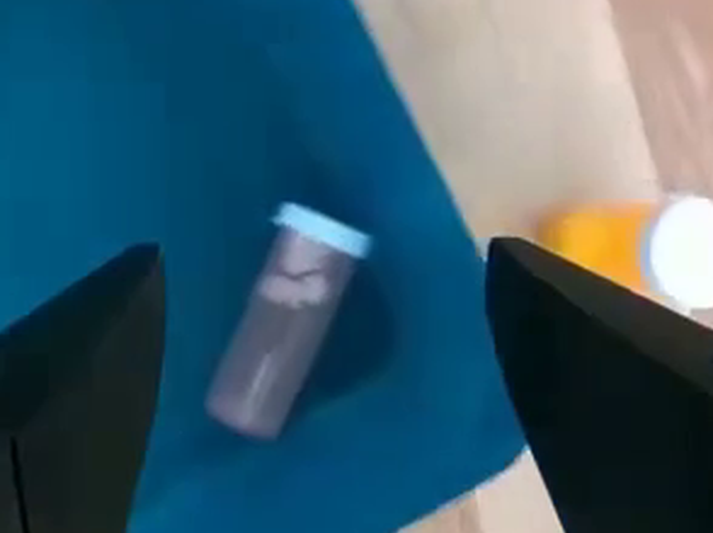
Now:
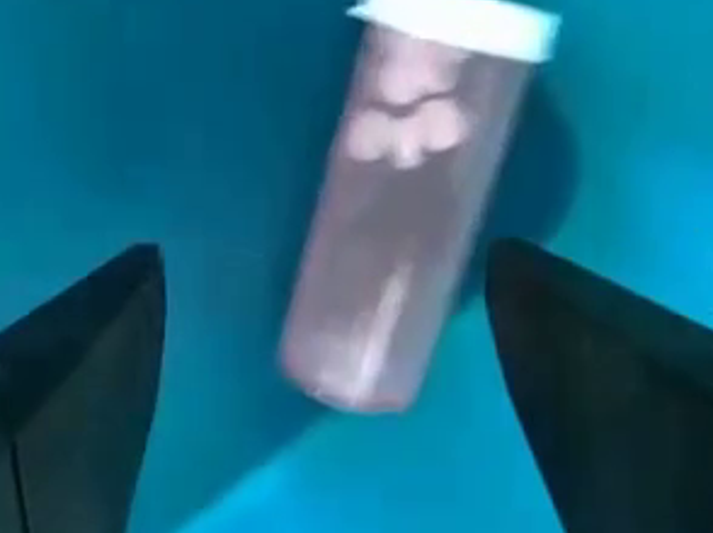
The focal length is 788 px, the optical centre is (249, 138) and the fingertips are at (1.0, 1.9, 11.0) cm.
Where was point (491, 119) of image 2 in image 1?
[333, 291]
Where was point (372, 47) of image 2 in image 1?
[281, 241]
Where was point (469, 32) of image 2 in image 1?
[329, 238]
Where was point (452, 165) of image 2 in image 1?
[315, 310]
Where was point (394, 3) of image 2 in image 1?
[293, 217]
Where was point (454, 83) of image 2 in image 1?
[322, 266]
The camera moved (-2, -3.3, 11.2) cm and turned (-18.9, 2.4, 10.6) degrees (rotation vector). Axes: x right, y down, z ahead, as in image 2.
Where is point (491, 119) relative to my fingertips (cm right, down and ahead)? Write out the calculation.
Same point in image 1: (333, 291)
Lens distortion: small
Without the rotation = (333, 291) rotated by (18.9, -2.4, -10.6) degrees = (302, 15)
Parallax in x = 302 - 491 = -189 px
Pixels from centre = 302 - 249 = 53 px
Depth = (focal length · move right - pixels from centre · move ahead) / parallax = (788 · (-2) - 53 · 11.2) / (-189) = (-1576 - 593.6) / (-189) = -2169.6 / (-189) = 11.5 cm
Right of the camera = (x - centre x) · depth / focal length = (491 - 249) · 11.5 / 788 = 3.5 cm
Down from the camera = (y - centre y) · depth / focal length = (119 - 138) · 11.5 / 788 = -0.3 cm
Offset = (right, down, depth) - fingertips = (3.5, -0.3, 11.5) - (1.0, 1.9, 11.0) = (2.5, -2.2, 0.5) cm
If I closed now, would that point be between the fingertips? no
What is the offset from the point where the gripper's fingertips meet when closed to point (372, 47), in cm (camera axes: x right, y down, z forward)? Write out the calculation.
Same point in image 1: (281, 241)
Lens distortion: small
Without the rotation = (281, 241) rotated by (18.9, -2.4, -10.6) degrees = (242, -25)
Parallax in x = 242 - 372 = -130 px
Pixels from centre = 242 - 249 = -7 px
Depth = (focal length · move right - pixels from centre · move ahead) / parallax = (788 · (-2) - (-7) · 11.2) / (-130) = (-1576 - (-78.4)) / (-130) = -1497.6 / (-130) = 11.5 cm
Right of the camera = (x - centre x) · depth / focal length = (372 - 249) · 11.5 / 788 = 1.8 cm
Down from the camera = (y - centre y) · depth / focal length = (47 - 138) · 11.5 / 788 = -1.3 cm
Offset = (right, down, depth) - fingertips = (1.8, -1.3, 11.5) - (1.0, 1.9, 11.0) = (0.8, -3.2, 0.5) cm
If I closed now, would that point be between the fingertips? no
